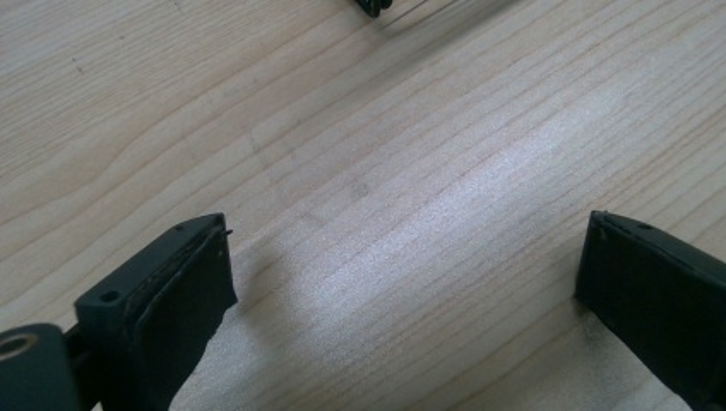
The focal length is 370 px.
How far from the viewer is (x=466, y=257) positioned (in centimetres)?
10.3

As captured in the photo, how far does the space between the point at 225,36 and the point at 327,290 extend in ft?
0.323

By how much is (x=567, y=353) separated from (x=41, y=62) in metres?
0.200

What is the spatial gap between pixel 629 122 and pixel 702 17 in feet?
0.152

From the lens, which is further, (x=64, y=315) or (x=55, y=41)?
(x=55, y=41)

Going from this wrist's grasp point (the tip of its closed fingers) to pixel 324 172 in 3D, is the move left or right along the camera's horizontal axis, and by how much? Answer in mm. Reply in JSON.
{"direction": "left", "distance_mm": 21}

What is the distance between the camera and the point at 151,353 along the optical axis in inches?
2.43

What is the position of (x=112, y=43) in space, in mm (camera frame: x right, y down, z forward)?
(-94, -61, 138)

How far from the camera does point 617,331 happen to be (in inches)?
2.89

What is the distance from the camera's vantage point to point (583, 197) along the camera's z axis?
0.347 ft

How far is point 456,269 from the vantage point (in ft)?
0.337

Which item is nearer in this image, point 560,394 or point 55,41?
point 560,394

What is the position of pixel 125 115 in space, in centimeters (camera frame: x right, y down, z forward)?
(-8.2, -3.1, 12.7)

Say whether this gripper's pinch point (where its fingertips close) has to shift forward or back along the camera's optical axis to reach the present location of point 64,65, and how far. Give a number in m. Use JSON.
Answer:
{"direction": "forward", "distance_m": 0.023}

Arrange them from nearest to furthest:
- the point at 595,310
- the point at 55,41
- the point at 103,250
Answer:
the point at 595,310 < the point at 103,250 < the point at 55,41

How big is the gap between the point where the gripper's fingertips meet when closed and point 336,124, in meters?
0.038

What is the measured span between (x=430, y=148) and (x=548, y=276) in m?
0.049

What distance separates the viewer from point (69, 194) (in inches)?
4.75

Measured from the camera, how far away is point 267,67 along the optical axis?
128 mm

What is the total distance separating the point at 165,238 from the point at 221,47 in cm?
8.6

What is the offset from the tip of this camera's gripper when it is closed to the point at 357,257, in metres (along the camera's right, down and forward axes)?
(-0.011, 0.007, -0.008)

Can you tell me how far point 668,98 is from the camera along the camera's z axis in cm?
11.3

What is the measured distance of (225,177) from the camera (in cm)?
11.7

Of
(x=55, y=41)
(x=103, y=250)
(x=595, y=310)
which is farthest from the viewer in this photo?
(x=55, y=41)

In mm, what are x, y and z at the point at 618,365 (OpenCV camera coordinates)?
(64, 40, 93)

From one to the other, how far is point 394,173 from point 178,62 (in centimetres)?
8.8

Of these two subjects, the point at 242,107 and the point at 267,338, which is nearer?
the point at 267,338
